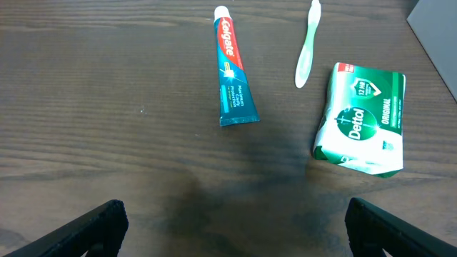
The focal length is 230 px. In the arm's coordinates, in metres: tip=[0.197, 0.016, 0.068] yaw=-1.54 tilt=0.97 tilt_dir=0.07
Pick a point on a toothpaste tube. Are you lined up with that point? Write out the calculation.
Toothpaste tube: pixel (238, 111)
Going straight down, the gripper lands at: (236, 231)
Error right in the image ≈ 0.004 m
Error up in the image ≈ 0.095 m
Image right, in the arm's axes = (cos(yaw), sin(yaw)) = (cos(-1.54), sin(-1.54)) = (0.031, -1.000)
Image up, in the arm's axes = (-sin(yaw), cos(yaw)) = (1.000, 0.031)
Move = error right × image right + error up × image up = 0.004 × (0.031, -1.000) + 0.095 × (1.000, 0.031) = (0.095, -0.001) m
Target = tip + move = (0.197, 0.016) + (0.095, -0.001) = (0.292, 0.015) m
Length of the move = √(0.095² + (-0.001)²) = 0.095 m
Lined up (within 0.02 m)? 0.095 ≥ 0.02, so no
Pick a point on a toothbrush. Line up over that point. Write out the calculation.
Toothbrush: pixel (305, 59)
Going straight down, the gripper lands at: (236, 231)
Error right in the image ≈ 0.070 m
Error up in the image ≈ 0.154 m
Image right, in the arm's axes = (cos(yaw), sin(yaw)) = (cos(-1.54), sin(-1.54)) = (0.031, -1.000)
Image up, in the arm's axes = (-sin(yaw), cos(yaw)) = (1.000, 0.031)
Move = error right × image right + error up × image up = 0.070 × (0.031, -1.000) + 0.154 × (1.000, 0.031) = (0.156, -0.065) m
Target = tip + move = (0.197, 0.016) + (0.156, -0.065) = (0.353, -0.049) m
Length of the move = √(0.156² + (-0.065)²) = 0.169 m
Lined up to begin with (within 0.02 m)? 0.169 ≥ 0.02, so no
